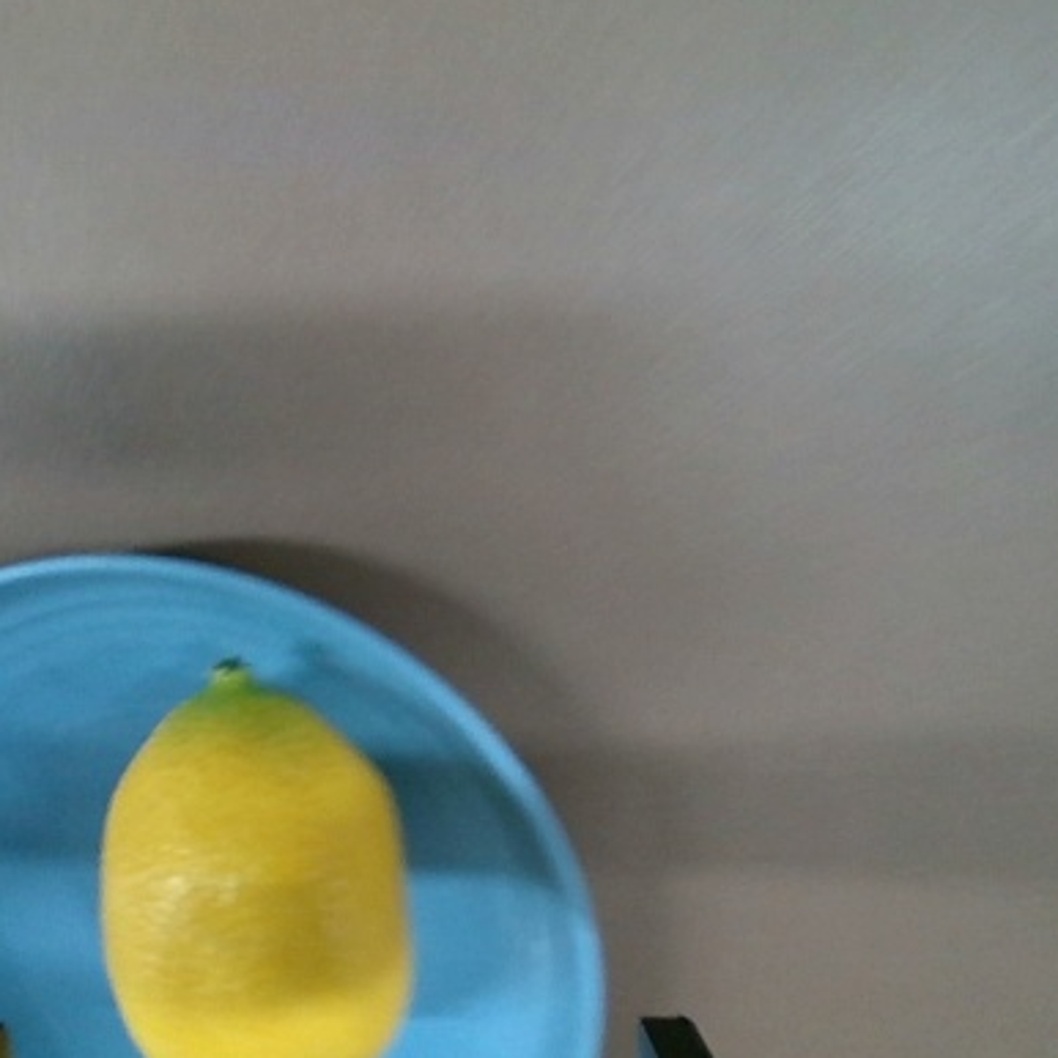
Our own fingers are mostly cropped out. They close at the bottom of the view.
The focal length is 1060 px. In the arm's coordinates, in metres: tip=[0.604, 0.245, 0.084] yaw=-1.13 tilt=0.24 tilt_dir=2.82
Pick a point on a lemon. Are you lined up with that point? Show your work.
Lemon: at (256, 897)
Where the gripper would land: (381, 884)
Error right in the picture ≈ -0.022 m
Error up in the picture ≈ 0.004 m
Picture right, in the arm's axes = (cos(yaw), sin(yaw)) = (cos(-1.13), sin(-1.13)) = (0.427, -0.904)
Picture up, in the arm's axes = (-sin(yaw), cos(yaw)) = (0.904, 0.427)
Move = error right × picture right + error up × picture up = -0.022 × (0.427, -0.904) + 0.004 × (0.904, 0.427) = (-0.006, 0.022) m
Goal = tip + move = (0.604, 0.245) + (-0.006, 0.022) = (0.598, 0.267) m
Length of the move = √((-0.006)² + 0.022²) = 0.023 m
Lined up (within 0.02 m)? 0.023 ≥ 0.02, so no
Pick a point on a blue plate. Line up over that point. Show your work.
Blue plate: at (475, 809)
Where the gripper would land: (381, 884)
Error right in the picture ≈ 0.016 m
Error up in the picture ≈ 0.003 m
Picture right, in the arm's axes = (cos(yaw), sin(yaw)) = (cos(-1.13), sin(-1.13)) = (0.427, -0.904)
Picture up, in the arm's axes = (-sin(yaw), cos(yaw)) = (0.904, 0.427)
Move = error right × picture right + error up × picture up = 0.016 × (0.427, -0.904) + 0.003 × (0.904, 0.427) = (0.010, -0.013) m
Goal = tip + move = (0.604, 0.245) + (0.010, -0.013) = (0.614, 0.232) m
Length of the move = √(0.010² + (-0.013)²) = 0.016 m
Lined up before the move (within 0.02 m)? 0.016 < 0.02, so yes
